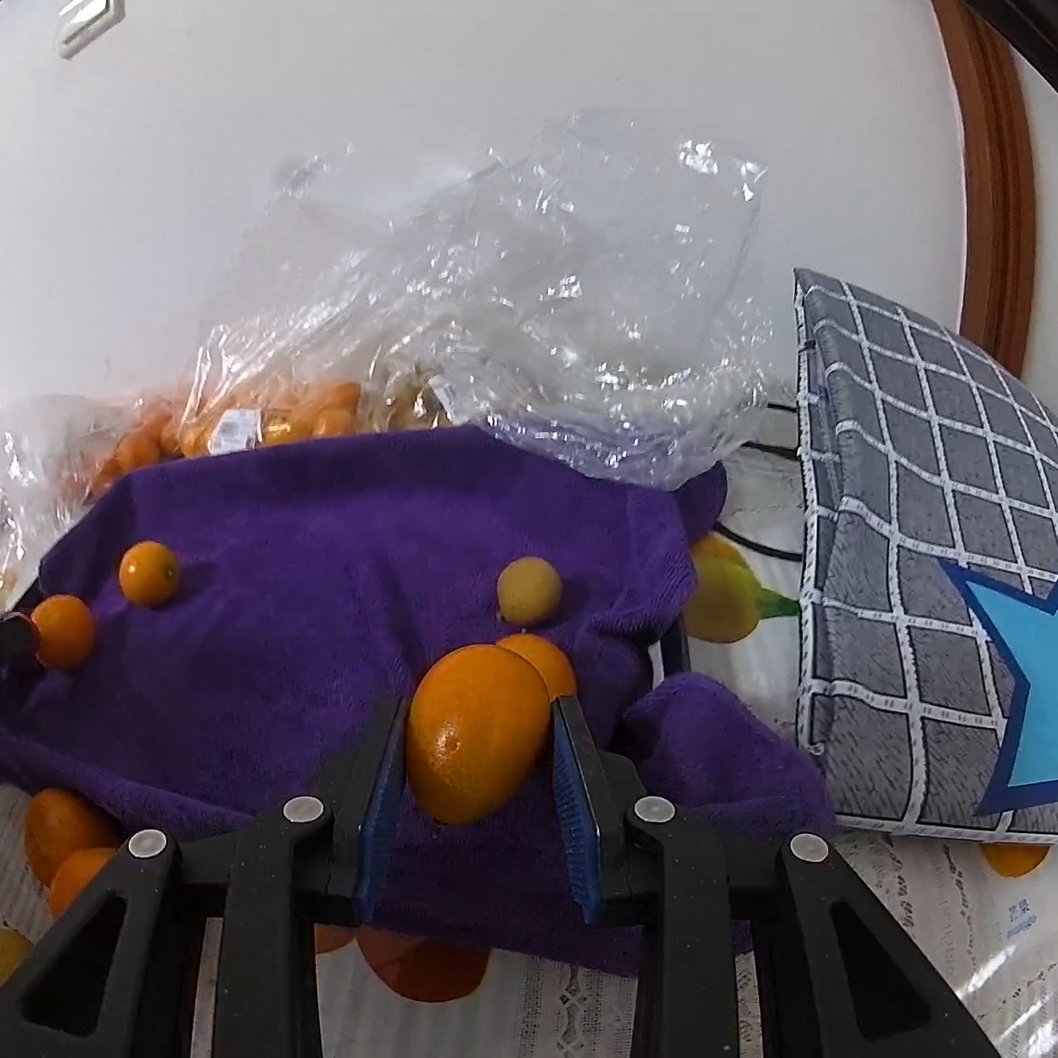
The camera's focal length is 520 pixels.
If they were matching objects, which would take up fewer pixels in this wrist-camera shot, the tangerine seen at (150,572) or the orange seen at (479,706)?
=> the tangerine
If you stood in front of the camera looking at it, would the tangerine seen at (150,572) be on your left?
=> no
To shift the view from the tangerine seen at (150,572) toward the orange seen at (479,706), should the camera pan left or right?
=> right
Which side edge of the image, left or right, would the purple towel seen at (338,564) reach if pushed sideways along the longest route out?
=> right
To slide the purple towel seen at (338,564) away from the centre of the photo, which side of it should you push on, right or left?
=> right
